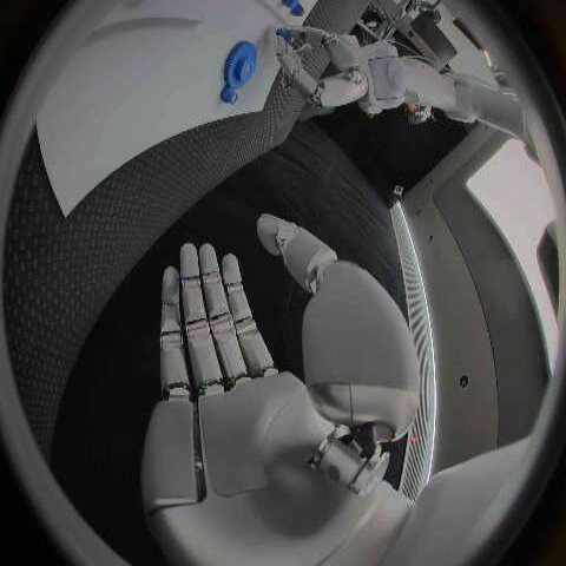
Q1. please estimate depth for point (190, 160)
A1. It's 0.208 m away.

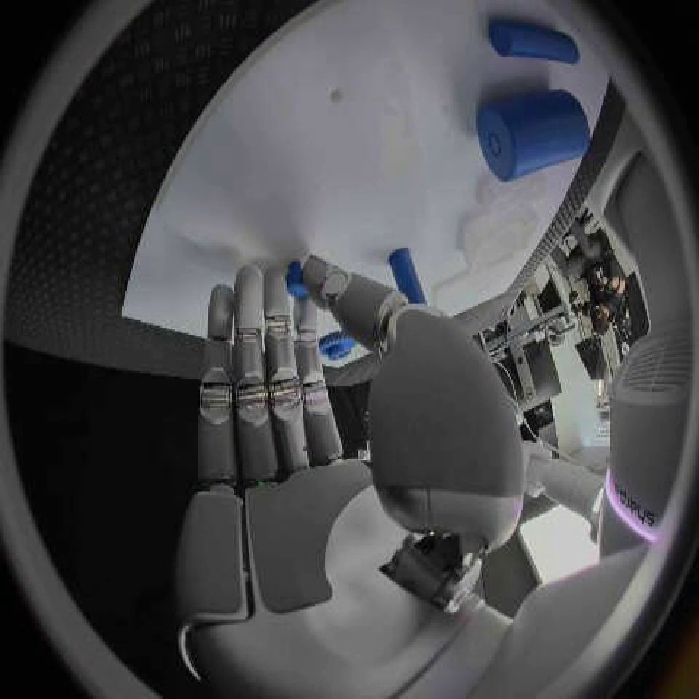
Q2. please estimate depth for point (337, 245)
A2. It's 0.115 m away.

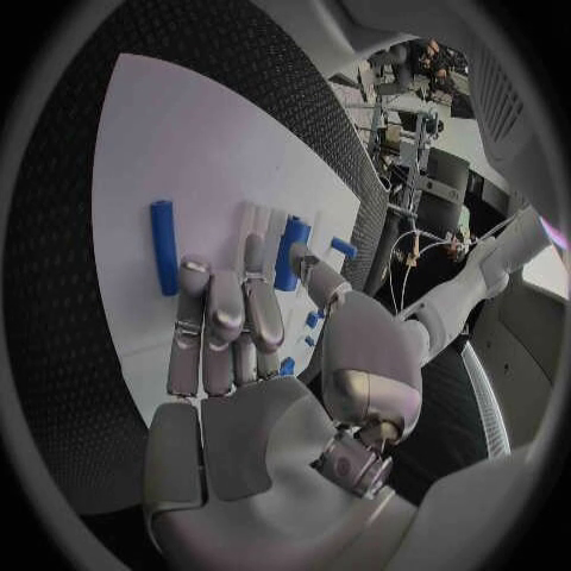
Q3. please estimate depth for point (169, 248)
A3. It's 0.084 m away.

